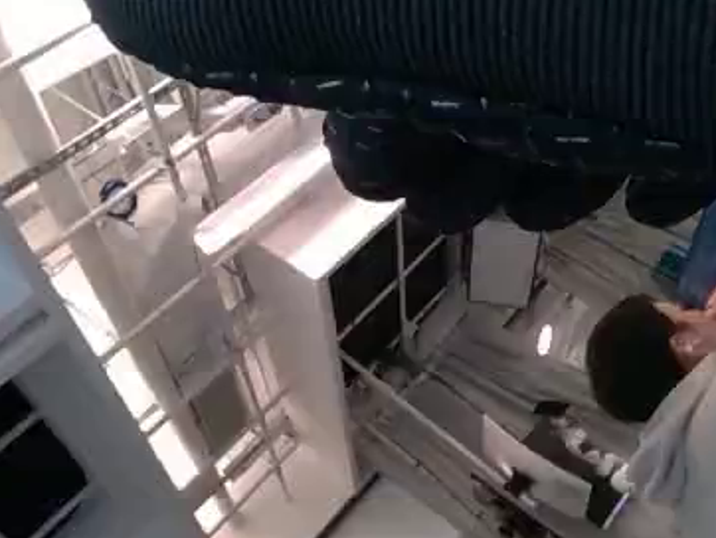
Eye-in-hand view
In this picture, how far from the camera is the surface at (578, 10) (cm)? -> 6.4
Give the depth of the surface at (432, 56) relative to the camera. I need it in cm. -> 7.2
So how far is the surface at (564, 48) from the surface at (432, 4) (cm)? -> 1.2
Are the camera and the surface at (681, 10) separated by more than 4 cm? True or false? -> True
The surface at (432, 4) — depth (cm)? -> 7.0
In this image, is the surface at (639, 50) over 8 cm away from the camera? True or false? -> False
